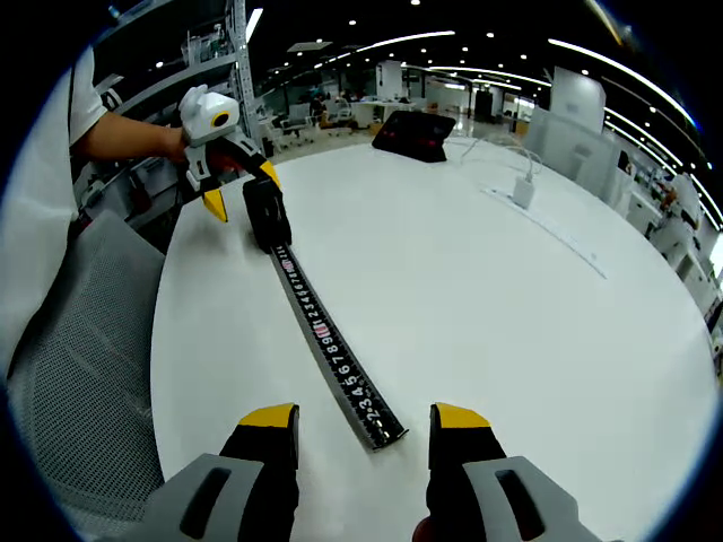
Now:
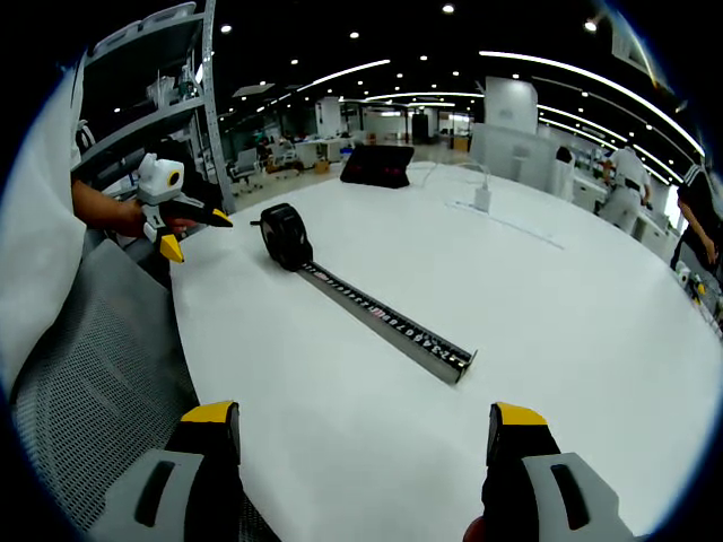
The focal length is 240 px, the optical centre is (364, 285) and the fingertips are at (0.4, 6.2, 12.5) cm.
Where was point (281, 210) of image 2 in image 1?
[265, 183]
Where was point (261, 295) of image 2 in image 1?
[230, 277]
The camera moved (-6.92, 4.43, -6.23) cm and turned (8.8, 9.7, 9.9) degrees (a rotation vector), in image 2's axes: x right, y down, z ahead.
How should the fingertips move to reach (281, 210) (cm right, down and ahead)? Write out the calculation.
Same point in image 1: (265, 183)
Lens distortion: too large to triangulate
Estimated depth: about 29.9 cm
Right of the camera: about -11.2 cm
Down from the camera: about -10.2 cm
From the fingertips = (right, down, depth) - fingertips = (-11.2, -10.2, 29.9) - (0.4, 6.2, 12.5) = (-11.6, -16.4, 17.4) cm
Is that point where the fingertips would close? no
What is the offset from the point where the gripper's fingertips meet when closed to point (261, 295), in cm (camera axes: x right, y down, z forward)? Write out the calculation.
Same point in image 1: (230, 277)
Lens distortion: too large to triangulate
Estimated depth: about 28.6 cm
Right of the camera: about -13.2 cm
Down from the camera: about 1.2 cm
From the fingertips = (right, down, depth) - fingertips = (-13.2, 1.2, 28.6) - (0.4, 6.2, 12.5) = (-13.6, -5.0, 16.1) cm
Is that point where the fingertips would close? no
